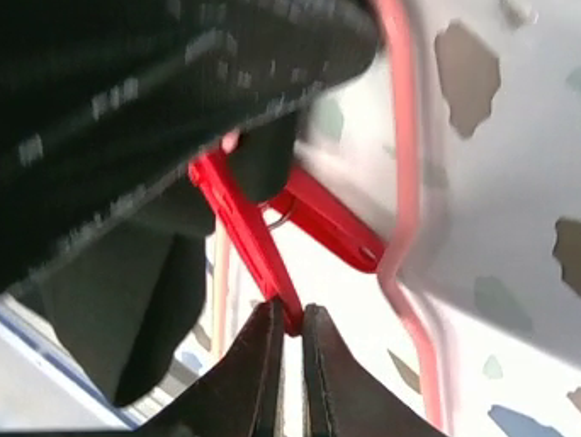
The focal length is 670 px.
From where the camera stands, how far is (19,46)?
7.6cm

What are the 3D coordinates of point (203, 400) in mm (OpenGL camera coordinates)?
(-12, -24, -89)

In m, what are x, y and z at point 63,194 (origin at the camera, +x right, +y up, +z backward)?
(-0.033, 0.003, -0.097)

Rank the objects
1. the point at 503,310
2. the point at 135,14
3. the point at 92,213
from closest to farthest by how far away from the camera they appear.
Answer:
the point at 135,14 → the point at 92,213 → the point at 503,310

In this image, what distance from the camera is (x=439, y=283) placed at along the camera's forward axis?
14.8 centimetres

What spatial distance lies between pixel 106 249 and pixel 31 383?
331mm

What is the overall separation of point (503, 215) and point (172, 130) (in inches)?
2.52

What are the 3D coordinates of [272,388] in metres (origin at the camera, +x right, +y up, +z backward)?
(-0.003, -0.024, -0.095)

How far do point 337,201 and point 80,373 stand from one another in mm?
280

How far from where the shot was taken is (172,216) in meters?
0.163

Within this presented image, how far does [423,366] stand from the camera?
164mm

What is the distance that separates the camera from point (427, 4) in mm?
111

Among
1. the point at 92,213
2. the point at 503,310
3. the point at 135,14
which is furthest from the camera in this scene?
the point at 503,310

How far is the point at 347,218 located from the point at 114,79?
0.077 m

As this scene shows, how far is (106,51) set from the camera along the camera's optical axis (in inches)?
3.24

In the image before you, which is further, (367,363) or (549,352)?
(367,363)

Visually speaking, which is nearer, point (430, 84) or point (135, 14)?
point (135, 14)

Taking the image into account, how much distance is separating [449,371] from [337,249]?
0.043m

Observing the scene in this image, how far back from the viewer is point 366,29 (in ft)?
0.357

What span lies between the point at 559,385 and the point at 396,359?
0.045 m

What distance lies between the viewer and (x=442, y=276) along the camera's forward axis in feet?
0.478

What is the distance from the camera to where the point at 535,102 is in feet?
0.356

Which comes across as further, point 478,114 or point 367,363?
point 367,363
